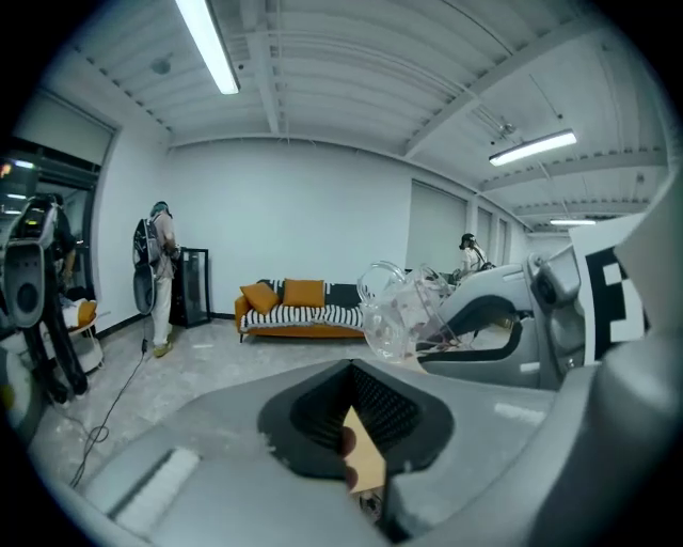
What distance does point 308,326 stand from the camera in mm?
1589

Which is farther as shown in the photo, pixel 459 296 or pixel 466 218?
pixel 466 218

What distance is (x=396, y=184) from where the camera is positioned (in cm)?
218.4

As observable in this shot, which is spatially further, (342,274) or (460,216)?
(460,216)

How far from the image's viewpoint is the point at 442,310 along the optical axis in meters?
0.137

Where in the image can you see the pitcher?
(397, 305)

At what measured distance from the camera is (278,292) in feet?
6.580

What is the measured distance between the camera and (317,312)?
1.751 metres

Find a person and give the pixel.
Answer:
(159, 268)

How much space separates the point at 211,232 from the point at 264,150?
133.2cm

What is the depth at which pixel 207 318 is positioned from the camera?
5.917 feet

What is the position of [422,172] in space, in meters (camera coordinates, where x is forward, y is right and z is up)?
(2.241, 1.248, 1.753)

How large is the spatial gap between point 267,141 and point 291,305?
2.273m

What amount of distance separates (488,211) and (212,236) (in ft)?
16.847

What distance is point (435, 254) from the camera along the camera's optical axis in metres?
2.650

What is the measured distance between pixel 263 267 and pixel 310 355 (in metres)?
1.277

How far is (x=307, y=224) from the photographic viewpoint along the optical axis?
80.09 inches

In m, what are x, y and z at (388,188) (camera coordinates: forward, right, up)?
(2.172, 0.631, 1.336)

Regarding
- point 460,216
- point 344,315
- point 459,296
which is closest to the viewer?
point 459,296
